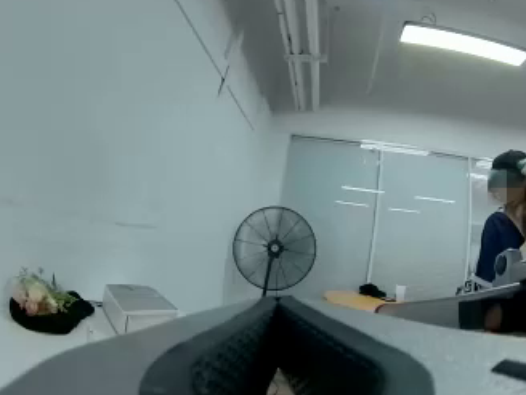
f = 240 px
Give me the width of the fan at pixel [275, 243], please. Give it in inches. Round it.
33 inches

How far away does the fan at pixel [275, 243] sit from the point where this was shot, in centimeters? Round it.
227 centimeters

